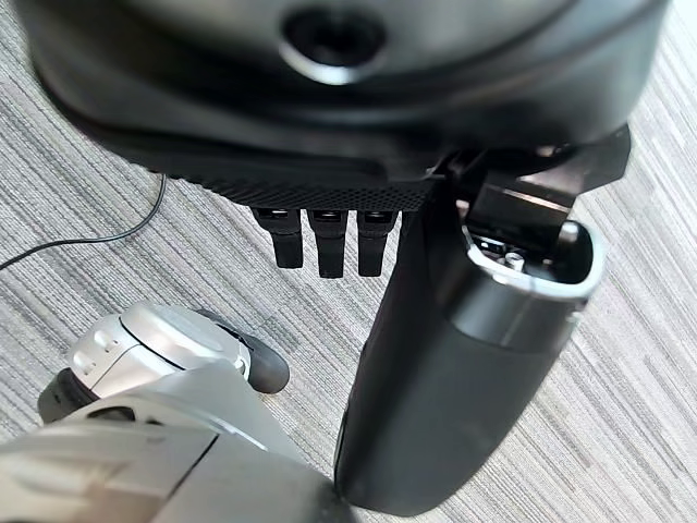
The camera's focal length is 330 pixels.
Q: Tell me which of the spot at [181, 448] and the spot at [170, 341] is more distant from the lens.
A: spot at [170, 341]
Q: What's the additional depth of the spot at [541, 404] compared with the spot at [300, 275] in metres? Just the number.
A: 0.166
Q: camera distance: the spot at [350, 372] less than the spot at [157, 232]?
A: nope
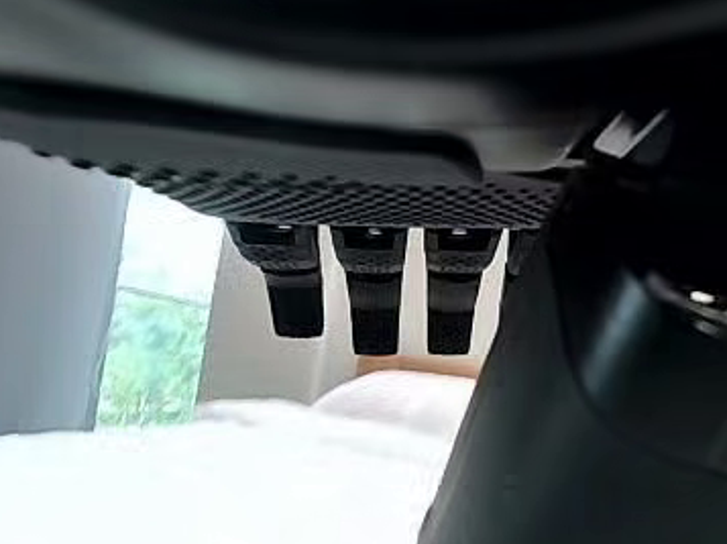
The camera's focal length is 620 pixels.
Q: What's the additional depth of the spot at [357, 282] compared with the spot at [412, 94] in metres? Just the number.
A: 0.125
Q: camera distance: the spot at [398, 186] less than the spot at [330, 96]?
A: nope
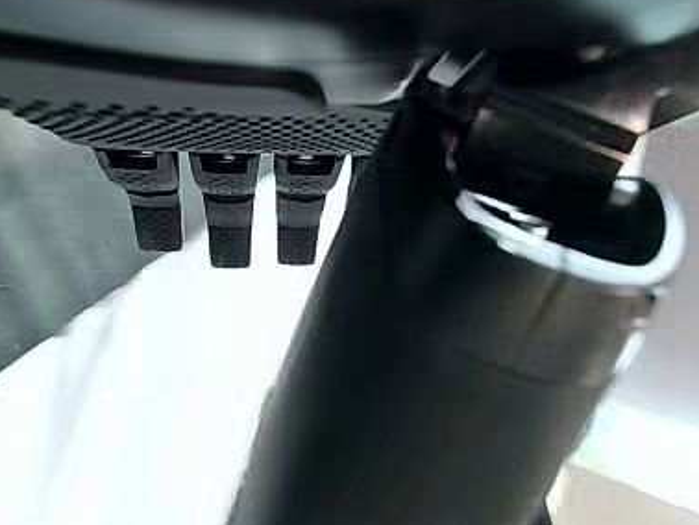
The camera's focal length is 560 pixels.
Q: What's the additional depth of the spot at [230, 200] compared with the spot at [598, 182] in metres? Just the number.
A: 0.098
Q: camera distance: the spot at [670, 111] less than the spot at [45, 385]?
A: yep
